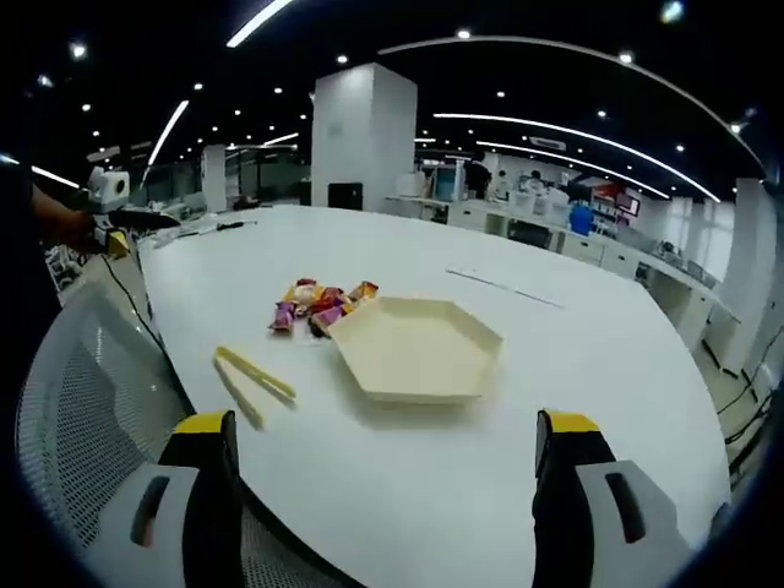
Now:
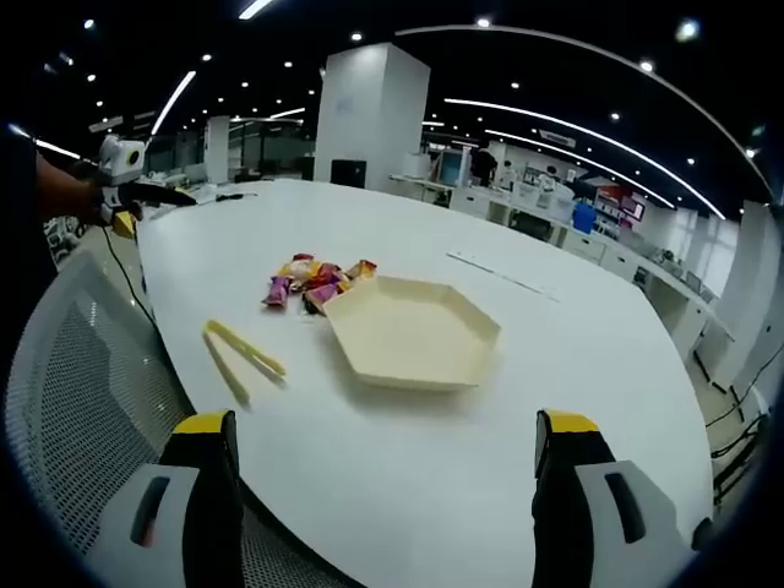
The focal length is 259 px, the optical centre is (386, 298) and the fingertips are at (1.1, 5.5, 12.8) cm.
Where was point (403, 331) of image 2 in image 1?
[408, 348]
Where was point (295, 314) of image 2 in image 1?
[302, 337]
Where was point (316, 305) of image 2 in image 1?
[322, 328]
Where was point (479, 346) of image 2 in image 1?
[482, 357]
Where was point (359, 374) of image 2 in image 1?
[367, 392]
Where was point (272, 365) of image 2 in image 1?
[282, 388]
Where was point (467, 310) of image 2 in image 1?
[469, 324]
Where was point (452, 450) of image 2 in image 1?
[460, 460]
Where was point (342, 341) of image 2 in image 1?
[349, 361]
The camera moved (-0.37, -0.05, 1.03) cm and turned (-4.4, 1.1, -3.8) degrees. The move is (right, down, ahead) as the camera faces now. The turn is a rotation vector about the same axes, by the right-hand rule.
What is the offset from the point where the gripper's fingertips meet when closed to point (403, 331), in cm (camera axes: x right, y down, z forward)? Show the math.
Match in image 1: (408, 348)
Lens distortion: small
With the camera's turn undone = (408, 348) rotated by (4.4, -1.1, 3.8) degrees = (400, 329)
Disparity in x = 400 - 403 = -3 px, too small to triangulate
Estimated depth ≈ 32.6 cm
Right of the camera = (x - centre x) · depth / focal length = (403 - 386) · 32.6 / 259 = 2.1 cm
Down from the camera = (y - centre y) · depth / focal length = (331 - 298) · 32.6 / 259 = 4.2 cm
Offset = (right, down, depth) - fingertips = (2.1, 4.2, 32.6) - (1.1, 5.5, 12.8) = (1.0, -1.3, 19.8) cm
Would closing now pinch that exact spot? no
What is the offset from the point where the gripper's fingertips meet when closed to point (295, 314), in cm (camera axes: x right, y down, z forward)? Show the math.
Match in image 1: (302, 337)
Lens distortion: small
With the camera's turn undone = (302, 337) rotated by (4.4, -1.1, 3.8) degrees = (295, 311)
Disparity in y = 311 - 314 = -3 px, too small to triangulate
Estimated depth ≈ 33.6 cm
Right of the camera ≈ -12.3 cm
Down from the camera ≈ 2.1 cm
Offset = (right, down, depth) - fingertips = (-12.3, 2.1, 33.6) - (1.1, 5.5, 12.8) = (-13.4, -3.4, 20.8) cm
Would closing now pinch that exact spot? no
